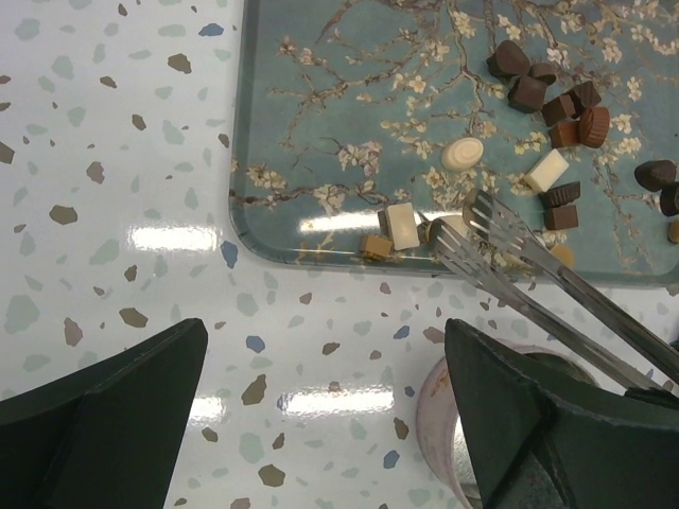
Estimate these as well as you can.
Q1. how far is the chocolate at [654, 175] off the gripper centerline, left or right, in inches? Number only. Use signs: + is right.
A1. 11.9

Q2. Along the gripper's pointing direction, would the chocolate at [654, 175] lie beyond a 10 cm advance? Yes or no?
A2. yes

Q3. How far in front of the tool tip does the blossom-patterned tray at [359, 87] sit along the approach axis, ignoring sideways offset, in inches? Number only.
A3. 10.3

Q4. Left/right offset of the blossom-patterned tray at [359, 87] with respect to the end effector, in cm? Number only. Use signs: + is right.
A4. 2.1

